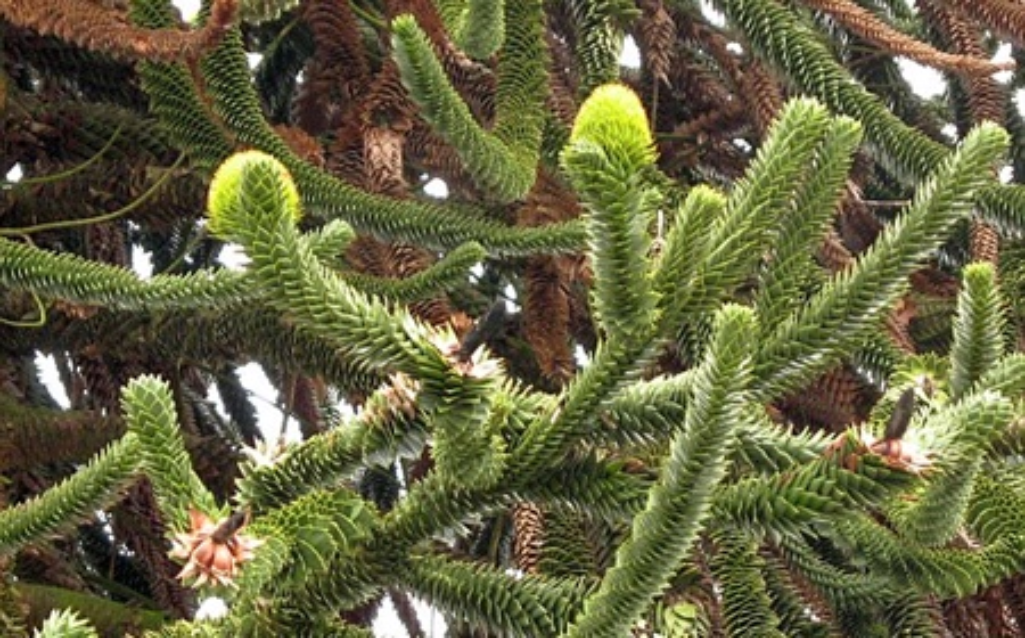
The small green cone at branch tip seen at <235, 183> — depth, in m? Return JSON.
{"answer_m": 2.26}

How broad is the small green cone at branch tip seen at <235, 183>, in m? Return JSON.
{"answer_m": 0.07}

